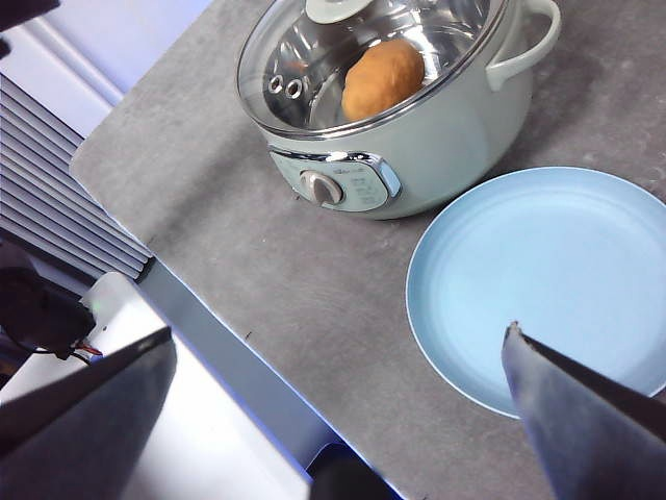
vertical aim offset for the golden-brown potato seen at (383, 78), gripper frame: up by 62 mm
L/R offset from the fingertips to the plate seen at (541, 282): right by 155 mm
remaining TCP advance to the plate seen at (541, 282): 213 mm
fingertips to the golden-brown potato seen at (383, 78) along approach axis: 311 mm
the golden-brown potato seen at (383, 78) horizontal side vs hand: right
